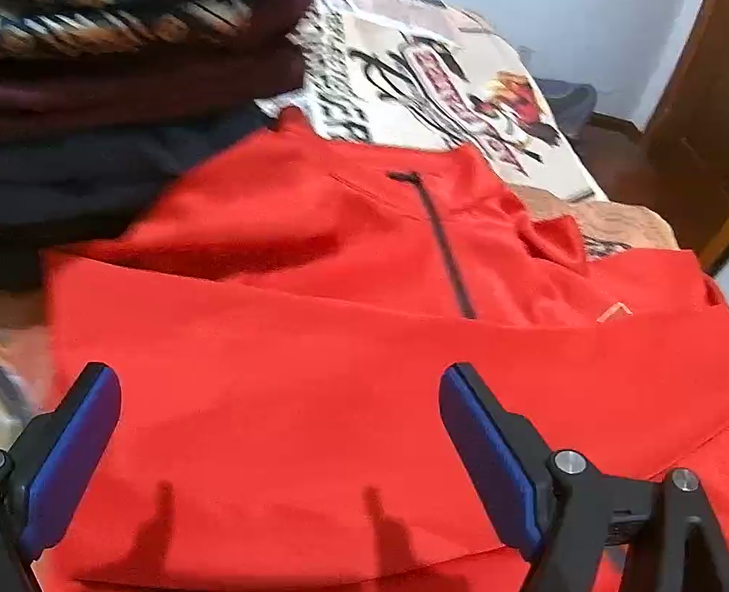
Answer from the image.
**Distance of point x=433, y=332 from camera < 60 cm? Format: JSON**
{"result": true}

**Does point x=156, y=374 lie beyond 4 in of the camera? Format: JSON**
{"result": true}

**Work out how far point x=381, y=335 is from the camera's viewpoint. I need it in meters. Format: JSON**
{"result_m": 0.268}

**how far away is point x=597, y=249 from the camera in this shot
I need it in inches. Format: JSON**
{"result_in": 16.5}

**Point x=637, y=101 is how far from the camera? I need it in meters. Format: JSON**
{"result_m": 1.722}

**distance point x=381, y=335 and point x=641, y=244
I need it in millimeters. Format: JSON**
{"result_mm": 321}

